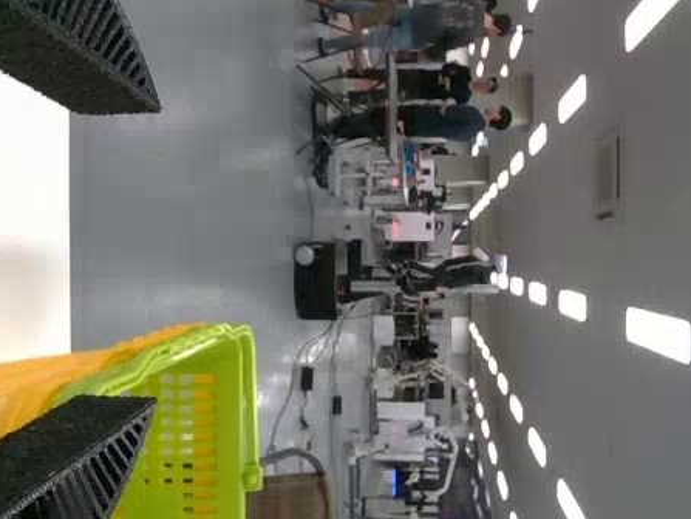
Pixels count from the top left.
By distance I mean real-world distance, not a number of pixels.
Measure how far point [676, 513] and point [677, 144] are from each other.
2.53 m
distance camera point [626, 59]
4.95 m
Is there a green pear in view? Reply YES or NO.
NO
